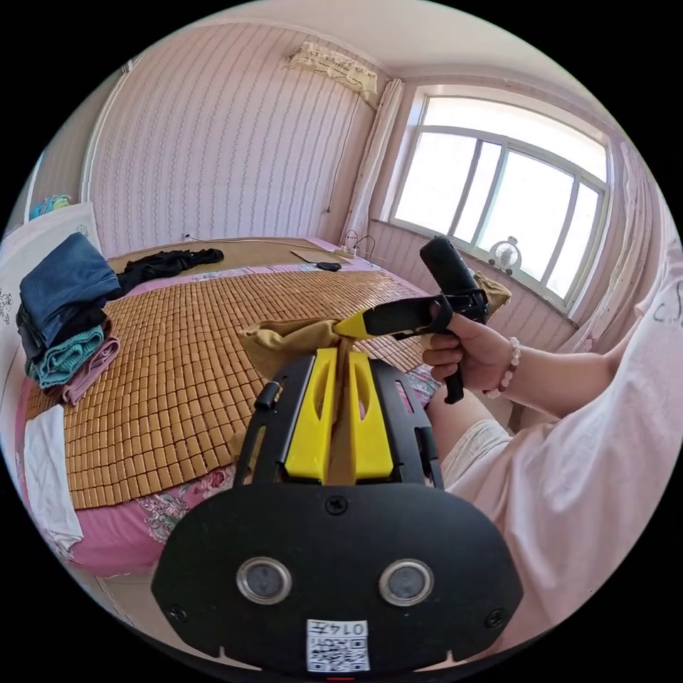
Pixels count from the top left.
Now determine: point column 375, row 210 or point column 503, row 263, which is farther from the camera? Point column 375, row 210.
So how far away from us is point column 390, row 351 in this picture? 0.66 meters.
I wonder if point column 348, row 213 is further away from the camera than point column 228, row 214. Yes.
